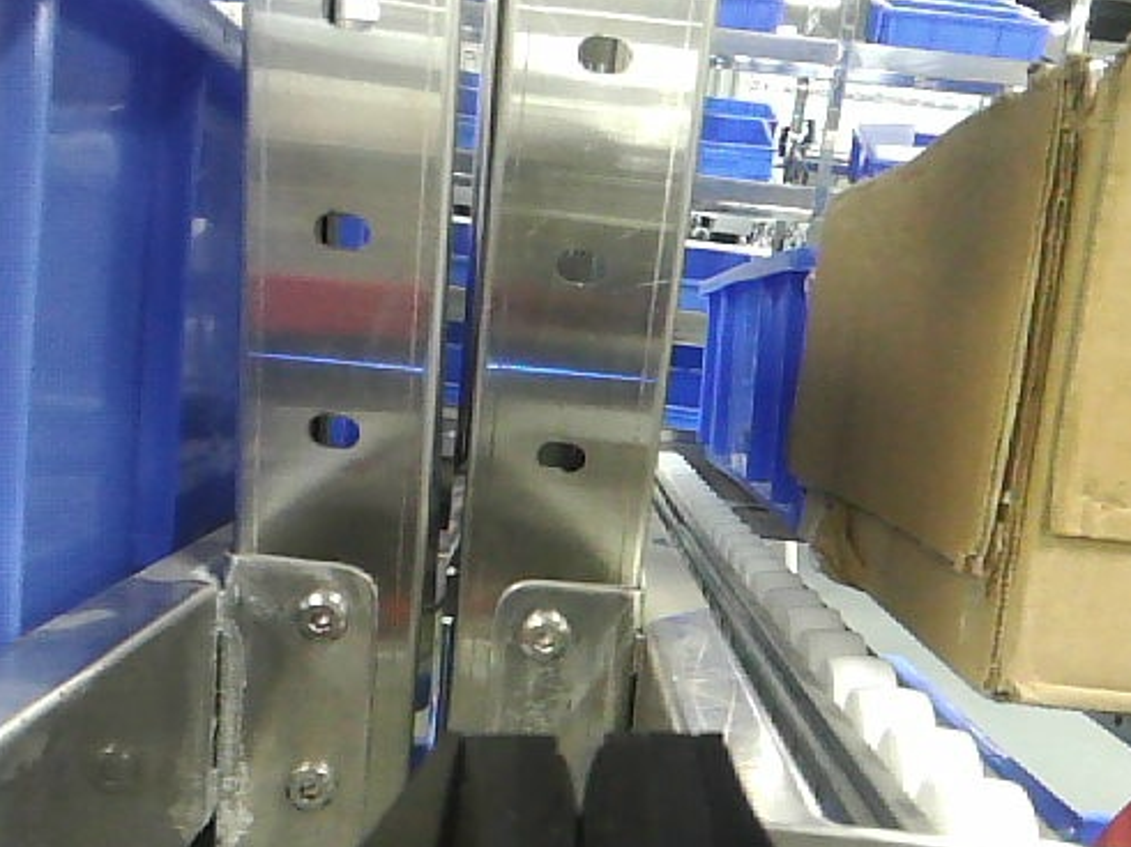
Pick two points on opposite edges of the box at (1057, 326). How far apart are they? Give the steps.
Real span ≈ 18.3 cm
Edge pixels: (1057, 72), (1057, 703)
Span in the image = 703 - 72 = 631 px
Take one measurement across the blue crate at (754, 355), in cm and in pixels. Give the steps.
Real span ≈ 15.1 cm
Edge pixels: (748, 482), (759, 261)
Span in the image = sqrt((759 - 748)^2 + (482 - 261)^2) = 221 px
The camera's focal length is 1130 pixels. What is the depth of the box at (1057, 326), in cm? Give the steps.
Depth = focal length * real span / span in the image = 1130 * 18.3 / 631 = 32.8 cm
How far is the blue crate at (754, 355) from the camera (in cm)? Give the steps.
Depth = focal length * real span / span in the image = 1130 * 15.1 / 221 = 77.2 cm
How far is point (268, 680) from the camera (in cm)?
30.0
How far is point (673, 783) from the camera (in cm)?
9.4
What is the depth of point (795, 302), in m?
0.705
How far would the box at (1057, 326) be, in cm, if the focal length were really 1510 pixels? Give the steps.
Depth = focal length * real span / span in the image = 1510 * 18.3 / 631 = 43.8 cm
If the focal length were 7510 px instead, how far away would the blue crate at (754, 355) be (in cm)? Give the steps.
Depth = focal length * real span / span in the image = 7510 * 15.1 / 221 = 513.1 cm
